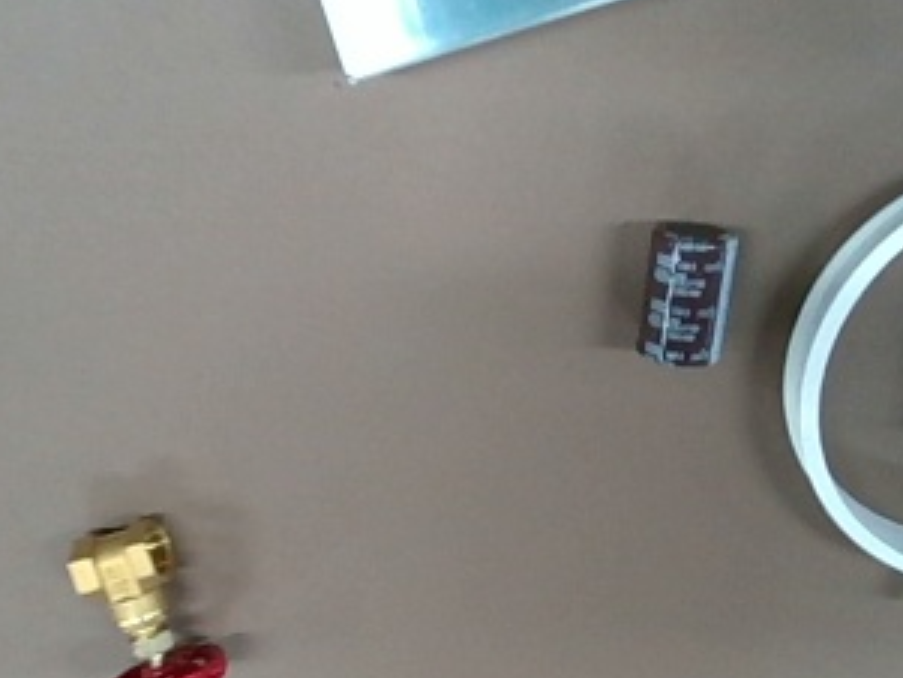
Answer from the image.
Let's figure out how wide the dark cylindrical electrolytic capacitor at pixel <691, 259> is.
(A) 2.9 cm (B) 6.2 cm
(A) 2.9 cm
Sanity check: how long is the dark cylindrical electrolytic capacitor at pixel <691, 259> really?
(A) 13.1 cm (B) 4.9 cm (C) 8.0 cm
(B) 4.9 cm
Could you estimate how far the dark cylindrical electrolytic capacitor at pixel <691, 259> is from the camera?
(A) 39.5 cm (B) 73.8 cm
(A) 39.5 cm
